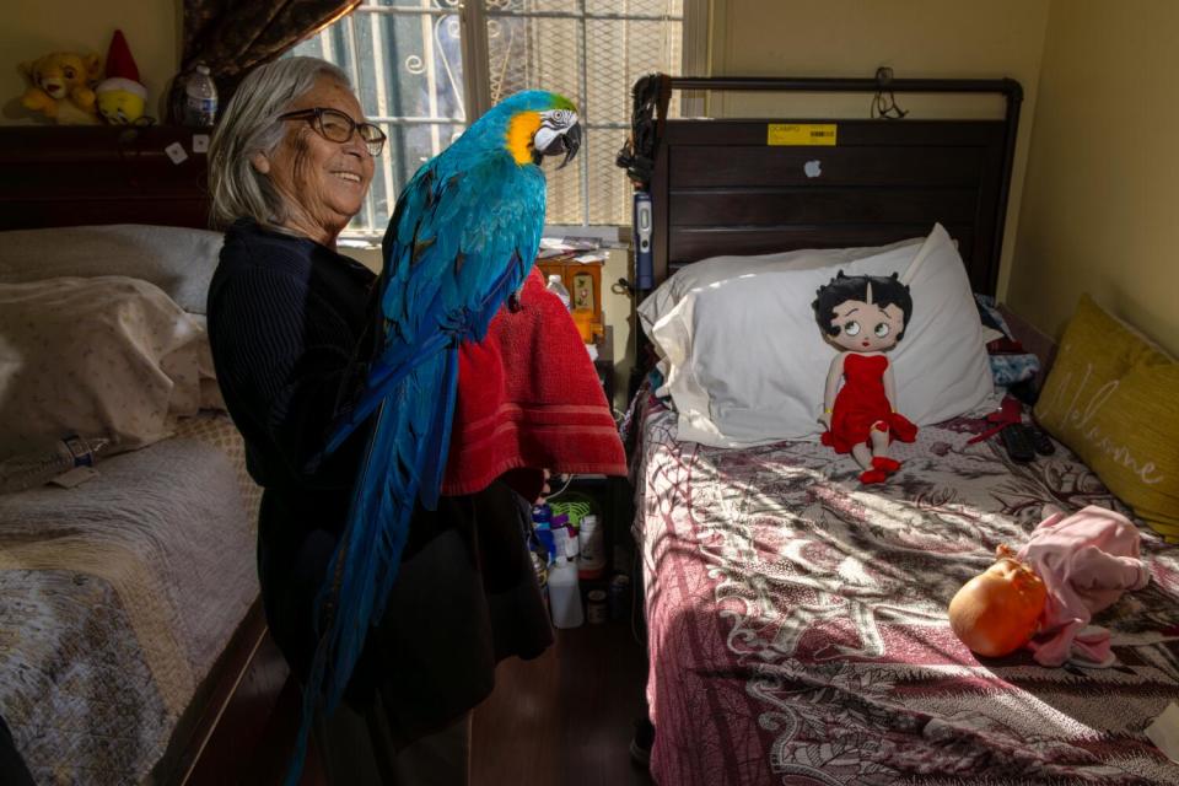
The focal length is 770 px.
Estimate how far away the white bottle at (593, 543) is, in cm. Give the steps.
Edge pixels: (586, 515), (593, 579)
Physical span across the line of sight ≈ 19.4 cm
Apparent span = √((593 − 586)² + (579 − 515)²) = 64 px
Depth = focal length × physical span / apparent span = 770 × 19.4 / 64 = 233.4 cm
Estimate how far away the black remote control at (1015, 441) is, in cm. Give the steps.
Edge pixels: (1007, 425), (1027, 463)
Physical span across the line of sight ≈ 10.0 cm
Apparent span = √((1027 − 1007)² + (463 − 425)²) = 43 px
Depth = focal length × physical span / apparent span = 770 × 10.0 / 43 = 179.1 cm
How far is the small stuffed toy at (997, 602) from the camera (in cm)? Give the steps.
Edge pixels: (1035, 571), (966, 646)
Physical span across the line of sight ≈ 15.2 cm
Apparent span = √((1035 − 966)² + (646 − 571)²) = 102 px
Depth = focal length × physical span / apparent span = 770 × 15.2 / 102 = 114.7 cm
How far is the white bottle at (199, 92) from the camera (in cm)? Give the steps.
Edge pixels: (203, 64), (200, 127)
Physical span across the line of sight ≈ 19.3 cm
Apparent span = √((203 − 200)² + (127 − 64)²) = 63 px
Depth = focal length × physical span / apparent span = 770 × 19.3 / 63 = 235.9 cm
